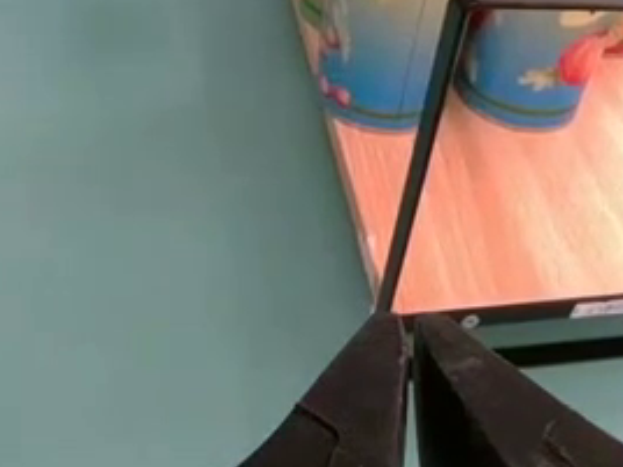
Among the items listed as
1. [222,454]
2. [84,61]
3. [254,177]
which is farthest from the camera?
[84,61]

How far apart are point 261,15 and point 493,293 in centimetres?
27.0

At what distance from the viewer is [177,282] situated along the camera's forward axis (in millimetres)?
331

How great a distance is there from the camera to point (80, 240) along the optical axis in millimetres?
341

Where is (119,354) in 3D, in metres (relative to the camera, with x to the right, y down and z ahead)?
(-0.075, 0.048, 0.304)

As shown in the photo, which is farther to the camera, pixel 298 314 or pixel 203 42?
pixel 203 42

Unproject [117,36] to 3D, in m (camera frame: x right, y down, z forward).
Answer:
(-0.113, -0.116, 0.449)

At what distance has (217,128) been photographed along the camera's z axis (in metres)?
0.402

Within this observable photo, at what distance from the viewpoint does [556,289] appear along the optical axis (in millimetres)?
294

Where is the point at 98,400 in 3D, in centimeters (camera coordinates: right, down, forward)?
(-8.0, 6.3, 28.9)

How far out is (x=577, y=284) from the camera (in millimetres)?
297

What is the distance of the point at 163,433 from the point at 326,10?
0.632 feet

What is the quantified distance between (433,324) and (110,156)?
12.06 inches

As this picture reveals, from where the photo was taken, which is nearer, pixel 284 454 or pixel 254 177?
pixel 284 454

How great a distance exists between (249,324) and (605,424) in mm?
151

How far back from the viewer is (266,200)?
1.211ft

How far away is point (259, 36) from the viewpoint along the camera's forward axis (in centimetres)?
46.4

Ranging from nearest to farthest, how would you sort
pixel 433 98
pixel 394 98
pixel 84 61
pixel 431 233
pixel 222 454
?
pixel 433 98, pixel 222 454, pixel 431 233, pixel 394 98, pixel 84 61

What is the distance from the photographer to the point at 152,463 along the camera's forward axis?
10.80 inches

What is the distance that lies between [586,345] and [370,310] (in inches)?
3.79

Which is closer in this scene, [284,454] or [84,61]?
[284,454]

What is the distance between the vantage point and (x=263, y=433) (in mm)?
285

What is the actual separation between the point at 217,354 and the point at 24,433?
76 mm
